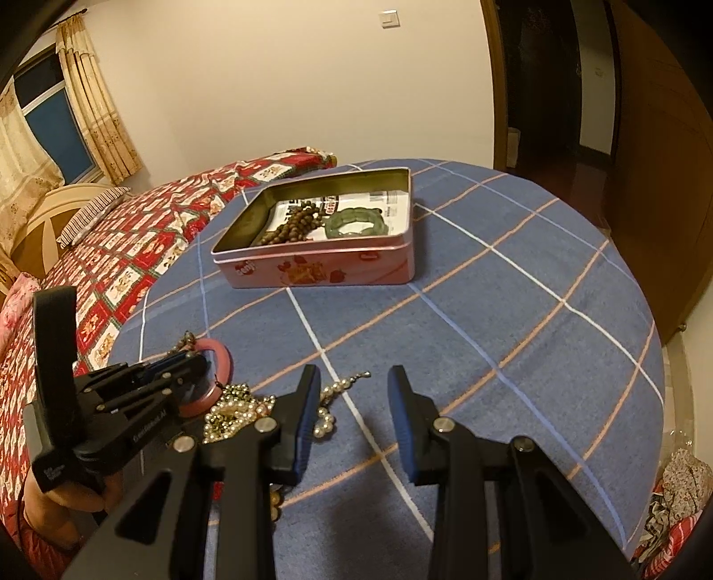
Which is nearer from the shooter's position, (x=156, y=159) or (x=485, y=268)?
(x=485, y=268)

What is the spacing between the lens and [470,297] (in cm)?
20.3

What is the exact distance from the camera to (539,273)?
0.20 meters

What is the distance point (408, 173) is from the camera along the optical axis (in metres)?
0.28

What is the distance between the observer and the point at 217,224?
38.3 cm

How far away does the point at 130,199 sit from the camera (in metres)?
1.24

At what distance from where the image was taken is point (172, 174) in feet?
6.03

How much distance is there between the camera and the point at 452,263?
0.765ft

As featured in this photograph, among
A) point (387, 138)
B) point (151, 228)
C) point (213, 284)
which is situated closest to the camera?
point (213, 284)

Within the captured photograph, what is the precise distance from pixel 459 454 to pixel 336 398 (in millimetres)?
118

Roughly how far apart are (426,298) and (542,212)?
0.19 m

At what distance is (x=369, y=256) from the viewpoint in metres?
0.21

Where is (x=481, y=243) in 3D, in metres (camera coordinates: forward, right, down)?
(0.241, 0.130, -0.059)

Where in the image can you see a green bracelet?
(356,222)

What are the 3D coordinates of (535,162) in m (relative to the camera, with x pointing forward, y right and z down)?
(1.751, 1.656, -1.257)

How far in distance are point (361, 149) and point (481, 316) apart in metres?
1.47

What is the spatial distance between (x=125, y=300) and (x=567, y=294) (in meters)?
0.57

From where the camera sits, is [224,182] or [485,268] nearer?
[485,268]
